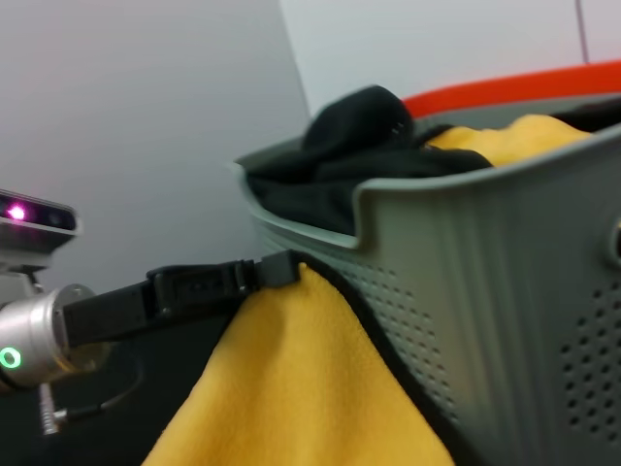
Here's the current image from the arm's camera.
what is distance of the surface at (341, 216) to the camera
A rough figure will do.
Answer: About 32 cm
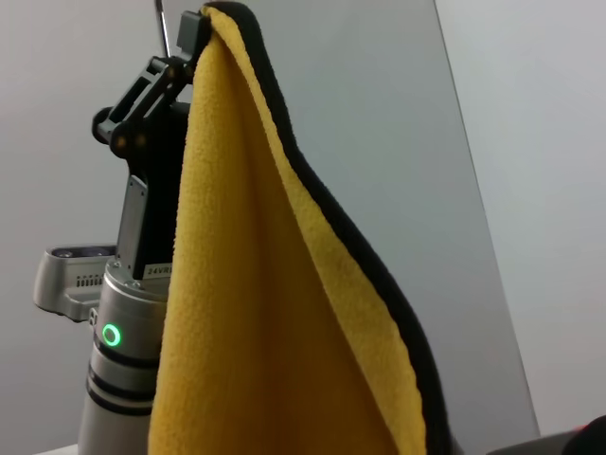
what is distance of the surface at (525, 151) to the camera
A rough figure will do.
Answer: About 71 cm
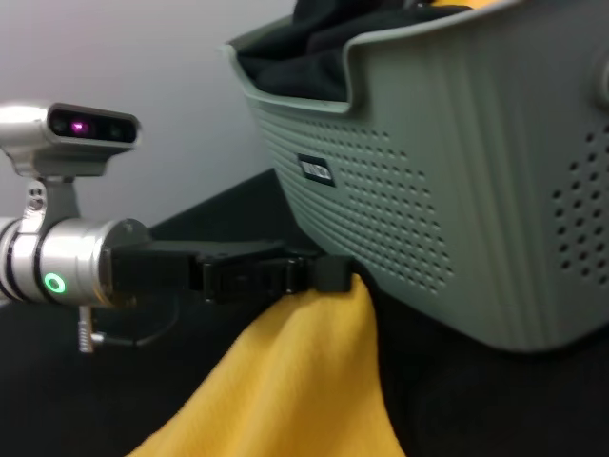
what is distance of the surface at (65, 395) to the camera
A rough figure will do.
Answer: About 44 cm
